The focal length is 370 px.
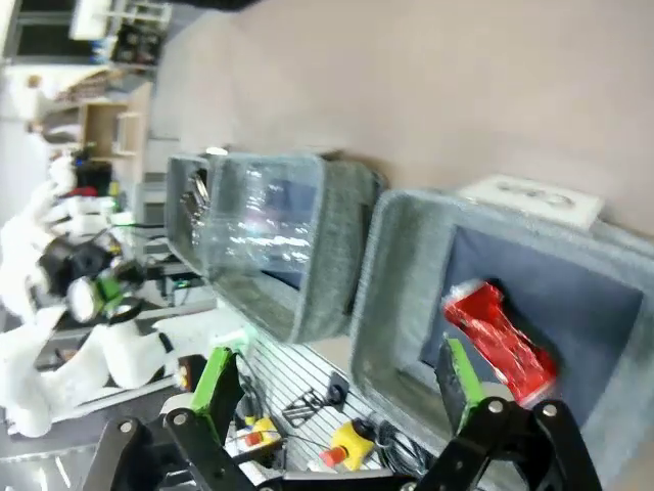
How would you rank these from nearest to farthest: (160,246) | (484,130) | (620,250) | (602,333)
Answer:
(620,250), (602,333), (484,130), (160,246)

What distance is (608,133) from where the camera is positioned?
0.23 metres

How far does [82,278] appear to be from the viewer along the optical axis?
45.8 cm

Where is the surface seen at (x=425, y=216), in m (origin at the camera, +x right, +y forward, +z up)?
(0.100, 0.368, 0.038)

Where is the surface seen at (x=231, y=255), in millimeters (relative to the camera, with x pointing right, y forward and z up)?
(-165, 623, -3)

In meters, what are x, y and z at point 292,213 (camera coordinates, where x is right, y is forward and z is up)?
(-0.053, 0.562, 0.061)

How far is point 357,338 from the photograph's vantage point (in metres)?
0.37

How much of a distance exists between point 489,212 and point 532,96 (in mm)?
139

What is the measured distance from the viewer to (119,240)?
7.466 feet

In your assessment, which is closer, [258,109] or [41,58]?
[258,109]

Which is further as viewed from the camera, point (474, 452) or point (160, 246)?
point (160, 246)

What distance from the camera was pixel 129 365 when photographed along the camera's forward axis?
2.678ft

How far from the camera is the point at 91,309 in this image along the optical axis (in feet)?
1.46

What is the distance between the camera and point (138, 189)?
202.3 cm

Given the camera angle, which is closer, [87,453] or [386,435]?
[386,435]

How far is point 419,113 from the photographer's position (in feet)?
1.25

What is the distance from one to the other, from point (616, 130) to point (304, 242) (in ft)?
1.39

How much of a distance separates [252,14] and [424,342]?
69.0 cm

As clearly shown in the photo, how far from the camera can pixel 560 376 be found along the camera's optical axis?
276 millimetres

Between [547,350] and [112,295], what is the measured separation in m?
0.55

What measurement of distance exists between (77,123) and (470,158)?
5.19 meters

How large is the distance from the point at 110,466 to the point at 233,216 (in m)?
0.57

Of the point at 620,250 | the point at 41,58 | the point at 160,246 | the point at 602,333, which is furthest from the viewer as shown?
the point at 41,58
